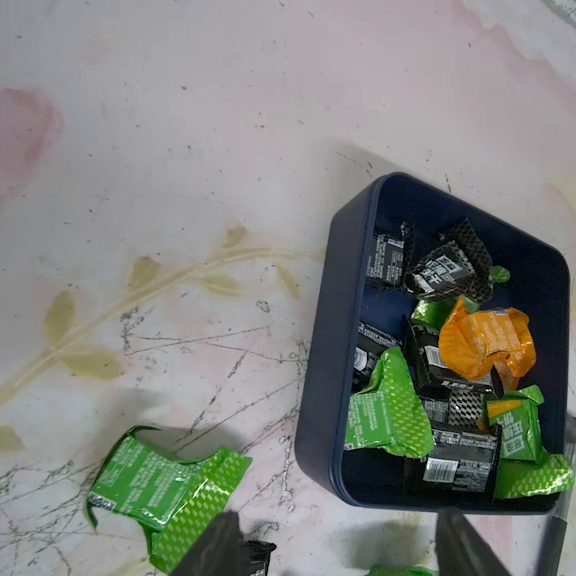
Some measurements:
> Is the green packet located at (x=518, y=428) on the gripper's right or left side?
Confirmed: right.
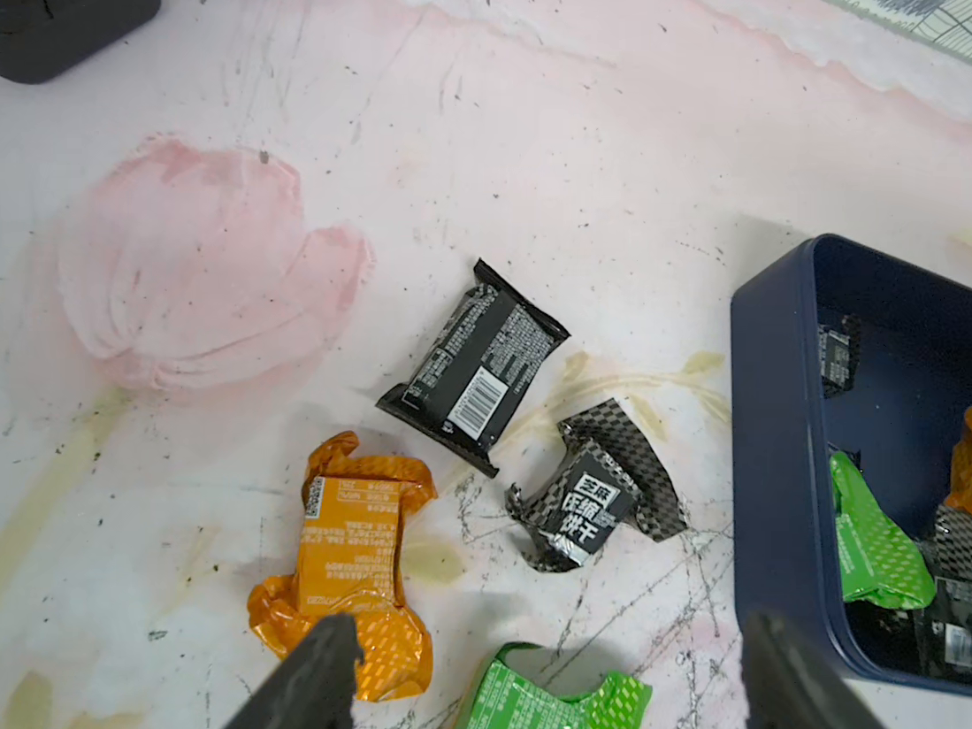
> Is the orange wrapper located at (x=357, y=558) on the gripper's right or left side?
Confirmed: left.
